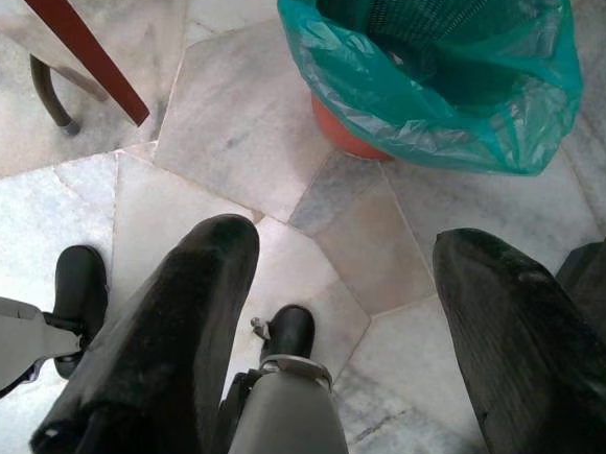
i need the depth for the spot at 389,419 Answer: It's 25.3 in away.
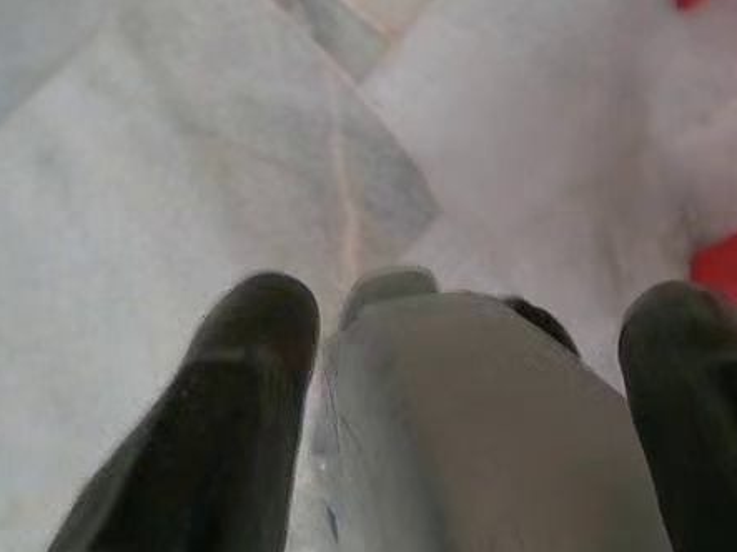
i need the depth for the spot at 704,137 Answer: It's 23.7 in away.
